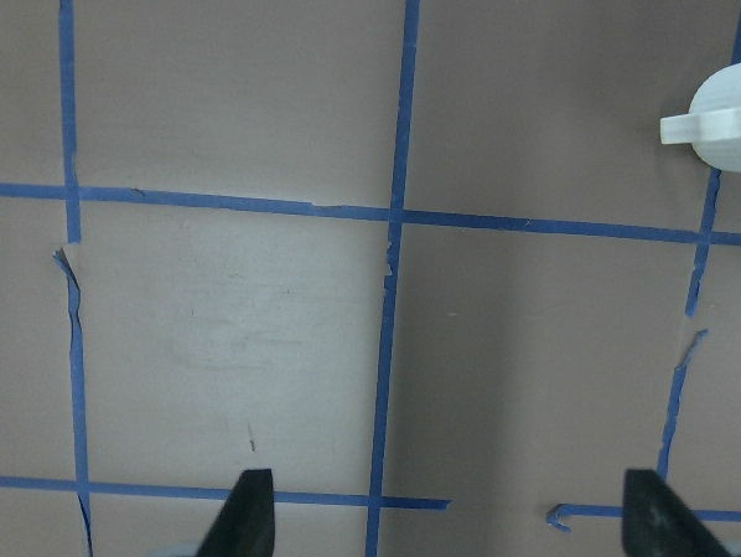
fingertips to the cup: Right 191 mm, up 129 mm and forward 198 mm.
